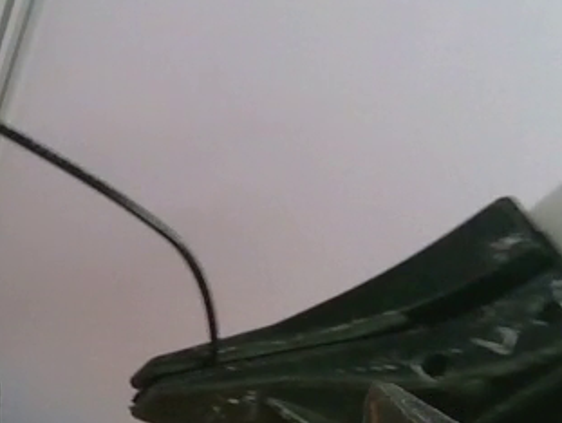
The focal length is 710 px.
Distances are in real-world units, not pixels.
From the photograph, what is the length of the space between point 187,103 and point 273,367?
542mm

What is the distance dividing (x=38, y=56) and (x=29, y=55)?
11 mm

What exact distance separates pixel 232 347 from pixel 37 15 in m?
0.631

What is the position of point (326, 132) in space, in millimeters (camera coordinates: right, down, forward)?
(40, -71, 678)

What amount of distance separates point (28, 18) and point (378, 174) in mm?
386

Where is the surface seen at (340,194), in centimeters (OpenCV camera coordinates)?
(5.4, -1.5, 68.3)

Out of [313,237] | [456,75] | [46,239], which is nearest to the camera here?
[456,75]

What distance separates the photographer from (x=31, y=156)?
0.751 m

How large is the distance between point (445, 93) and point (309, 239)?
17.6 cm

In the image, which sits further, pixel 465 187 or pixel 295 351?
pixel 465 187

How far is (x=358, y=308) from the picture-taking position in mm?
208

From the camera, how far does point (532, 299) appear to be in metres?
0.198

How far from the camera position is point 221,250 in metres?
0.716

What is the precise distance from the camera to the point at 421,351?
195 mm

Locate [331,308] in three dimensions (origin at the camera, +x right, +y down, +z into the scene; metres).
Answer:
(0.014, 0.028, 0.208)

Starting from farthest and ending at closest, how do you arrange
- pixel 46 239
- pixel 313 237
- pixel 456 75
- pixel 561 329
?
pixel 46 239
pixel 313 237
pixel 456 75
pixel 561 329

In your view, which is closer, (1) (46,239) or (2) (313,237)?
(2) (313,237)

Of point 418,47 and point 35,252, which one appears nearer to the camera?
point 418,47

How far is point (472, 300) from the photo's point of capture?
8.18 inches

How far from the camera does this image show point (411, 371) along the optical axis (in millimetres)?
191

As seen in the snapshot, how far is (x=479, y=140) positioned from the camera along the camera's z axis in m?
0.650

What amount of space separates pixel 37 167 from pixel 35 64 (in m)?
0.107

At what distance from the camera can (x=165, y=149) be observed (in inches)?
28.15
